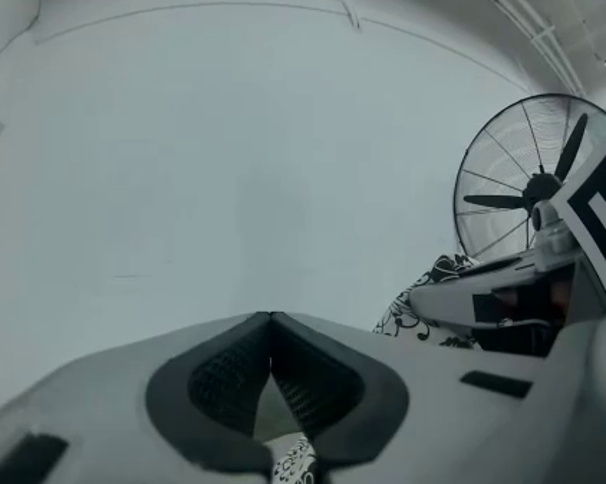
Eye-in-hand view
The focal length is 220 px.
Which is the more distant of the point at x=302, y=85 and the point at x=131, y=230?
the point at x=302, y=85
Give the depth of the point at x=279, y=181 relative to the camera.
roughly 0.667 metres
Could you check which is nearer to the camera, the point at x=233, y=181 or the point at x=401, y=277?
the point at x=233, y=181
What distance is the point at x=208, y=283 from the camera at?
roughly 0.596 metres
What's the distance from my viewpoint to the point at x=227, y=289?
roughly 0.612 metres
